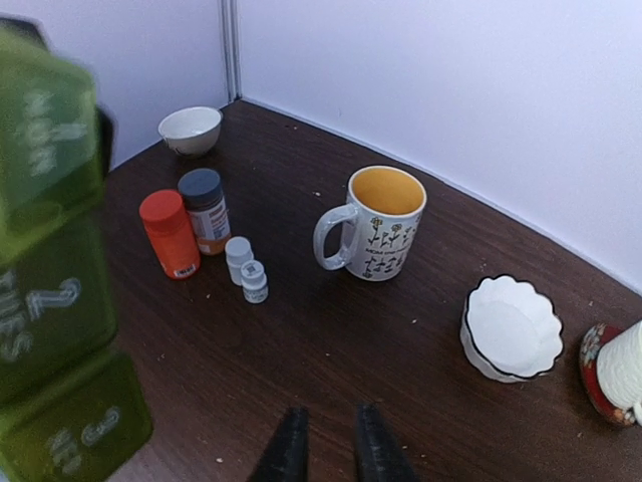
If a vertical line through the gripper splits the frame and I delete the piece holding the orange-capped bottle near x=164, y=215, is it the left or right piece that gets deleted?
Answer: left
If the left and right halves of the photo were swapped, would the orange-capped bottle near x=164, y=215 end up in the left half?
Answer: no
